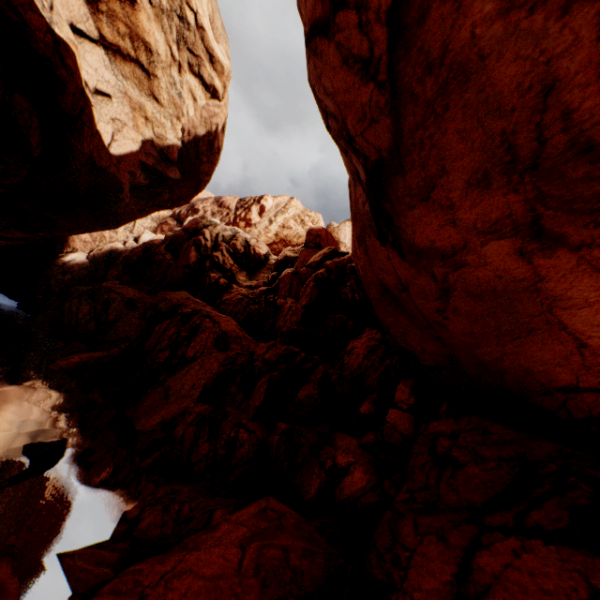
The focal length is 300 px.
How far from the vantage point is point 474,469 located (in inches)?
270

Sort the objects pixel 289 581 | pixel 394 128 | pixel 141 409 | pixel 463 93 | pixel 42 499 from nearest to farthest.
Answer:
pixel 463 93 → pixel 394 128 → pixel 289 581 → pixel 42 499 → pixel 141 409

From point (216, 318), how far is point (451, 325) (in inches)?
688

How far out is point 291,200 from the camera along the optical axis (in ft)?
148

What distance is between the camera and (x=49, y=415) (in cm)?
1480

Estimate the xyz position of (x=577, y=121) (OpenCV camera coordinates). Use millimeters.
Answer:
(3537, -2280, 3830)

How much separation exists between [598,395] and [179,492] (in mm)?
12745

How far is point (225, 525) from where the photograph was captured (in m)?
8.77

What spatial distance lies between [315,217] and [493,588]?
1668 inches

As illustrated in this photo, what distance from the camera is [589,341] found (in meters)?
5.87

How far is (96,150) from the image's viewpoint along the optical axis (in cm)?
1366

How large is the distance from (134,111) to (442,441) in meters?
20.8

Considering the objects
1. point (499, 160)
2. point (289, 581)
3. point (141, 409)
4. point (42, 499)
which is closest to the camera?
point (499, 160)

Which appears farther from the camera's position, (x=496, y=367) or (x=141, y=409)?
(x=141, y=409)

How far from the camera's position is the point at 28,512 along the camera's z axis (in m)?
9.38

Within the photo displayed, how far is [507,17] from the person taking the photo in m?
3.58

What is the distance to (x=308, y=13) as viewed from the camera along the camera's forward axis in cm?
553

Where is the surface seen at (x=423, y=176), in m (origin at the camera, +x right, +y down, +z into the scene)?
(2.27, -2.27, 5.53)

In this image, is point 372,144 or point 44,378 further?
point 44,378

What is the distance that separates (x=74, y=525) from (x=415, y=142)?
14169mm

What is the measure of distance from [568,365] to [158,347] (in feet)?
71.7

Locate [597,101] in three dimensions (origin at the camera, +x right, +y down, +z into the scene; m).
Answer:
(3.56, -2.37, 3.59)

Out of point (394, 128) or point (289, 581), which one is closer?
point (394, 128)
